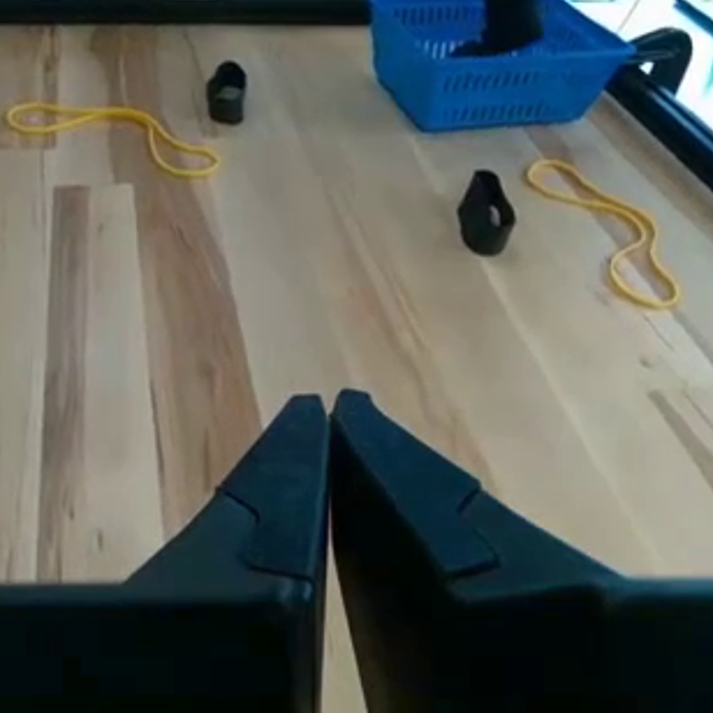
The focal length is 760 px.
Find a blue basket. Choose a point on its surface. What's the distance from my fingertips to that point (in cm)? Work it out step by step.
Where the fingertips would meet: pixel (335, 424), depth ~ 10.9 cm
Blue basket: pixel (528, 86), depth ~ 48.7 cm
Forward = object depth - fingertip depth = 48.7 - 10.9 = 37.8 cm
Right of the fingertips ~ 16.3 cm
Down from the fingertips ~ -15.4 cm
Total distance = sqrt(forward**2 + right**2 + down**2) = sqrt(37.8**2 + 16.3**2 + (-15.4)**2) = 44.0 cm
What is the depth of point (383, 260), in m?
0.40
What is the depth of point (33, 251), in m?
0.38
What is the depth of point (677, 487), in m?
0.30
